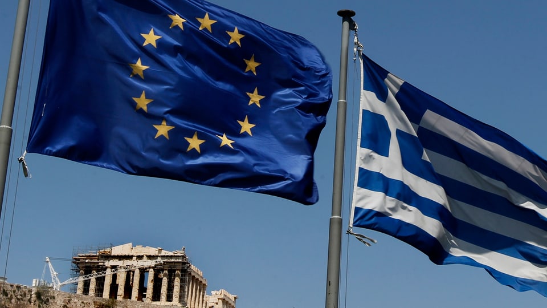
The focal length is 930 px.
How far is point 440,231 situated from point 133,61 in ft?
17.1

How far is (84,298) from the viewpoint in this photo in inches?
2694

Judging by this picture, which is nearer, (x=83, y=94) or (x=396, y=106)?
(x=83, y=94)

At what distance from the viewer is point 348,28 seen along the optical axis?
12477 millimetres

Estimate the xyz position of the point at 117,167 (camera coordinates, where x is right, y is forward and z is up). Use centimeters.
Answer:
(-193, 1152, -17)

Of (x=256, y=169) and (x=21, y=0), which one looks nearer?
(x=21, y=0)

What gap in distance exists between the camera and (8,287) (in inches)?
2397

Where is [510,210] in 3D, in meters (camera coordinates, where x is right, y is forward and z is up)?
(3.98, 15.59, -0.95)

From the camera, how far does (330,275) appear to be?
11.2 metres

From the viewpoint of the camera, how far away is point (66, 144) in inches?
439

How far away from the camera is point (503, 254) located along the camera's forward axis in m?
15.2

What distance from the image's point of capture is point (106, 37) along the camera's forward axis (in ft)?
38.8

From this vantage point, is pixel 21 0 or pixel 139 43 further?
pixel 139 43

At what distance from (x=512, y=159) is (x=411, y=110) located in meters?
2.67

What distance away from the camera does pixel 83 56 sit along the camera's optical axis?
11.6m

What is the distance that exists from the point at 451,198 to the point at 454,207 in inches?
6.1

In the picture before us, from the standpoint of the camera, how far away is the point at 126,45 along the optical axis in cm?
1202

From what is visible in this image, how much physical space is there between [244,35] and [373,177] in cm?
269

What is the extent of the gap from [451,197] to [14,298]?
51366 millimetres

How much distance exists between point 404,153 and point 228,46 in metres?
3.04

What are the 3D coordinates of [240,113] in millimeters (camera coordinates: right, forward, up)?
(-449, 12742, 558)
